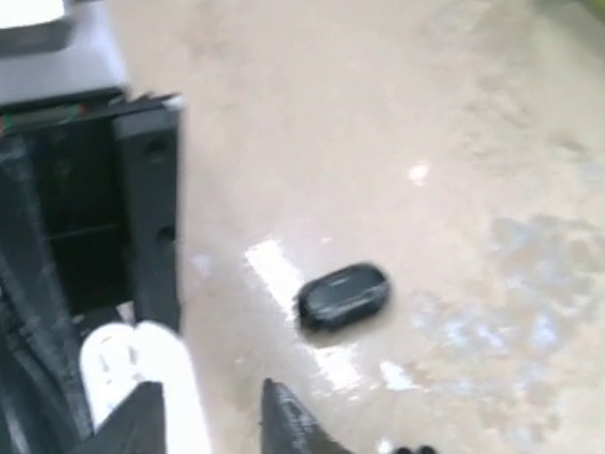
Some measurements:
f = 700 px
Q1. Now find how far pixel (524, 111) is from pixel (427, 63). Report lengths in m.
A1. Roughly 0.085 m.

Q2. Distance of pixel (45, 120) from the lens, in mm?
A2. Roughly 231 mm.

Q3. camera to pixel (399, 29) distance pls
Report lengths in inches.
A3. Roughly 24.1 in.

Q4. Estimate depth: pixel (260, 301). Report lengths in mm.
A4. Roughly 495 mm.

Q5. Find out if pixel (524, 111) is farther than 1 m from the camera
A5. No.

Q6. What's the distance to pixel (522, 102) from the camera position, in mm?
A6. Roughly 570 mm.

